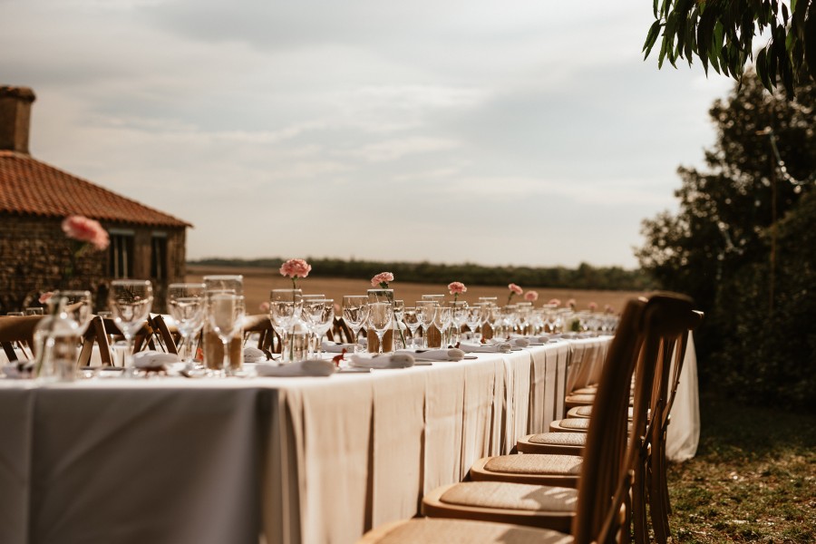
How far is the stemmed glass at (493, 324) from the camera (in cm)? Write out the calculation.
Edges: (497, 305), (486, 339)
True size ≈ 21.8 cm
Size in the image = √((497 - 486)² + (339 - 305)²) = 36 px
Focal length ≈ 790 px
Distance = focal length · true size / size in the image = 790 · 21.8 / 36 = 478.4 cm
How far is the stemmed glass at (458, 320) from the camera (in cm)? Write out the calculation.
Edges: (460, 300), (457, 345)
True size ≈ 22.1 cm
Size in the image = √((460 - 457)² + (345 - 300)²) = 45 px
Distance = focal length · true size / size in the image = 790 · 22.1 / 45 = 388.0 cm
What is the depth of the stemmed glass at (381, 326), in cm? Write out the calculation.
Edges: (380, 301), (380, 353)
True size ≈ 20.6 cm
Size in the image = 353 - 301 = 52 px
Distance = focal length · true size / size in the image = 790 · 20.6 / 52 = 313.0 cm
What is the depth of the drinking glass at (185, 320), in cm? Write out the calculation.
Edges: (186, 283), (186, 372)
True size ≈ 26.1 cm
Size in the image = 372 - 283 = 89 px
Distance = focal length · true size / size in the image = 790 · 26.1 / 89 = 231.7 cm
